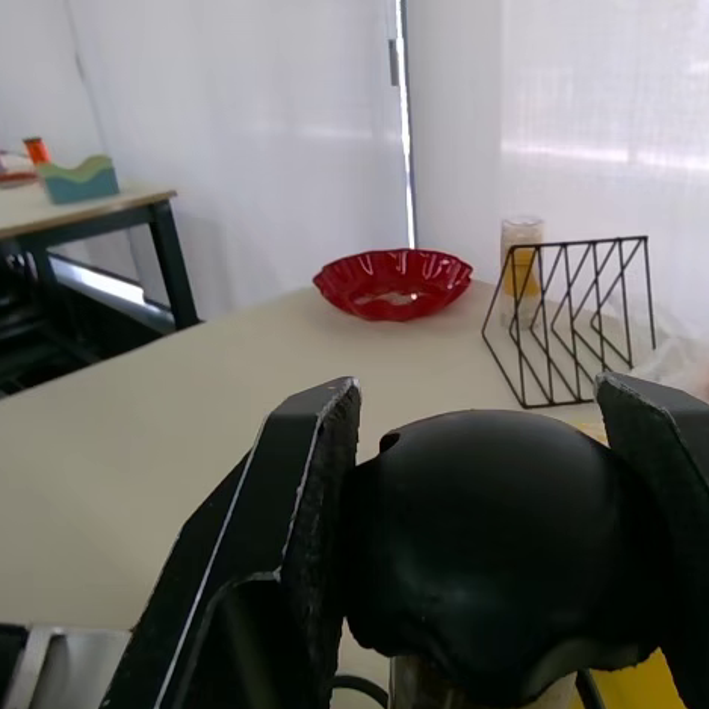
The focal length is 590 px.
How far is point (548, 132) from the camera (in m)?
0.87
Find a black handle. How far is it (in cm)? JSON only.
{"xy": [496, 552], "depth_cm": 6.6}
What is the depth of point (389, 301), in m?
0.91
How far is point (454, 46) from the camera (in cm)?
93.5
